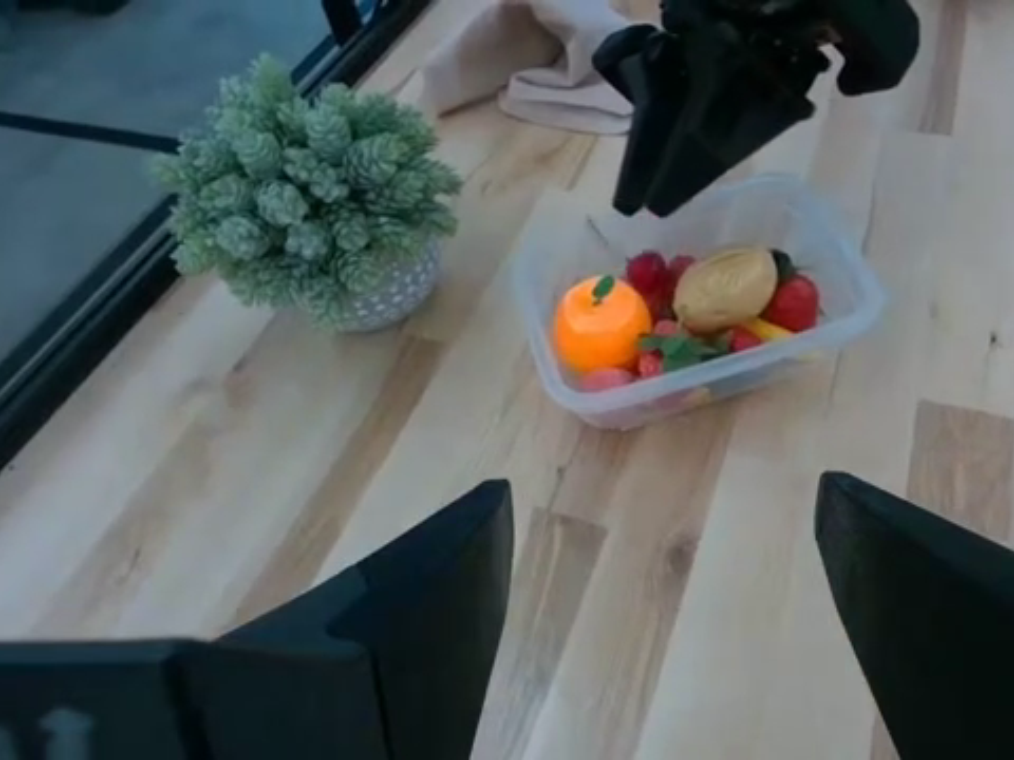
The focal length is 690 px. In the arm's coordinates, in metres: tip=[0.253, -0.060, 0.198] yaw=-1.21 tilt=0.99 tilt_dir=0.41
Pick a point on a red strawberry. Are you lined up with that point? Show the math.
Red strawberry: pixel (795, 302)
Where the gripper would land if it went straight down: (657, 743)
Error right in the picture ≈ 0.083 m
Error up in the picture ≈ 0.209 m
Picture right, in the arm's axes = (cos(yaw), sin(yaw)) = (cos(-1.21), sin(-1.21)) = (0.353, -0.936)
Picture up, in the arm's axes = (-sin(yaw), cos(yaw)) = (0.936, 0.353)
Move = error right × picture right + error up × picture up = 0.083 × (0.353, -0.936) + 0.209 × (0.936, 0.353) = (0.225, -0.004) m
Goal = tip + move = (0.253, -0.060) + (0.225, -0.004) = (0.478, -0.064) m
Length of the move = √(0.225² + (-0.004)²) = 0.225 m
Lined up (within 0.02 m)? 0.225 ≥ 0.02, so no
